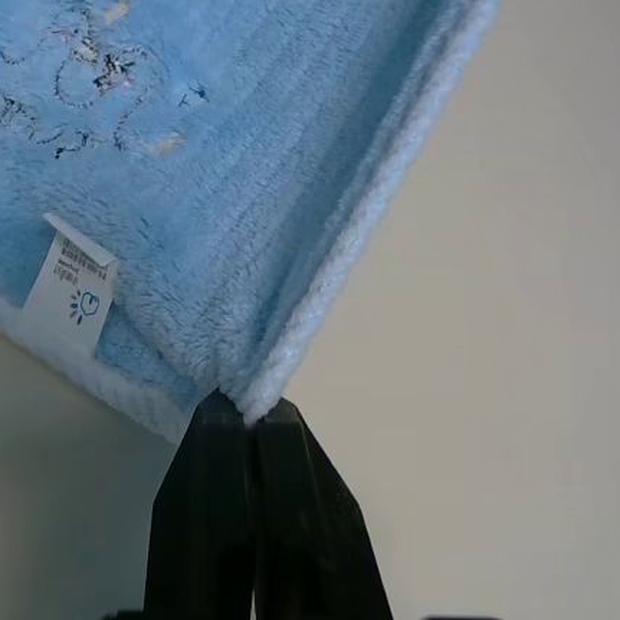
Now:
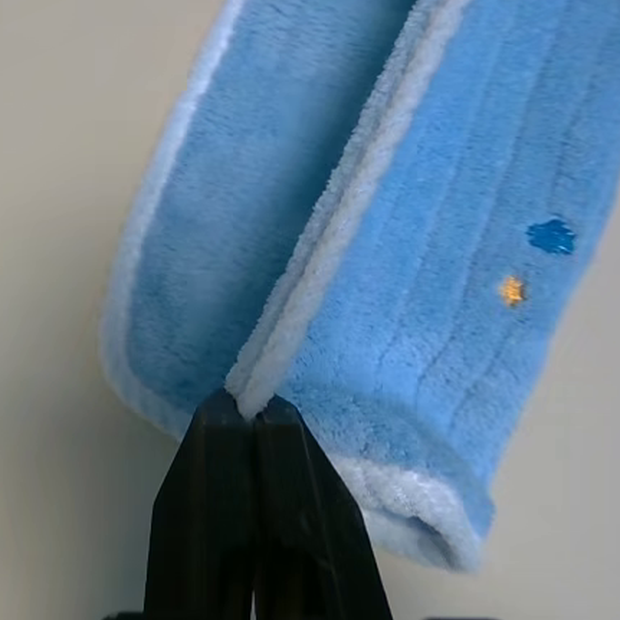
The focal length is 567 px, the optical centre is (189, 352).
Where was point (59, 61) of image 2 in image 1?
out of view
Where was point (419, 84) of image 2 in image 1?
moved
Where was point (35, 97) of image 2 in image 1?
out of view
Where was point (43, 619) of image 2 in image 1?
out of view
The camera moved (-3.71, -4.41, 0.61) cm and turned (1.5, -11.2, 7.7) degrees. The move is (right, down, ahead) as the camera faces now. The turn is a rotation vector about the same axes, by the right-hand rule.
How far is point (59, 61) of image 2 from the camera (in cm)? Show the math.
In image 1: out of view, so can't triangulate
Depth by eye ≈ 18.6 cm
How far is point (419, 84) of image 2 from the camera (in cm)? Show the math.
In image 1: it moved, so can't triangulate
Depth by eye ≈ 12.0 cm
